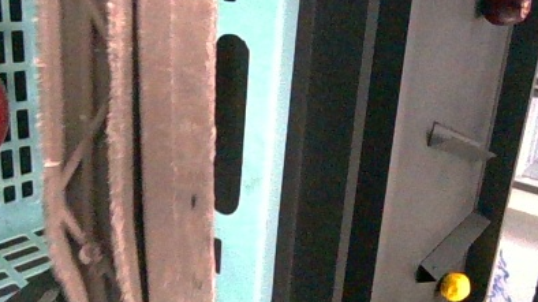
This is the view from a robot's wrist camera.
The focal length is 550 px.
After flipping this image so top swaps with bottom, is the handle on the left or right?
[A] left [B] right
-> A
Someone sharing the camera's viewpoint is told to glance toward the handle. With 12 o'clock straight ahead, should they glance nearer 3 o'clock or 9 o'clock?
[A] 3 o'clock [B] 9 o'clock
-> B
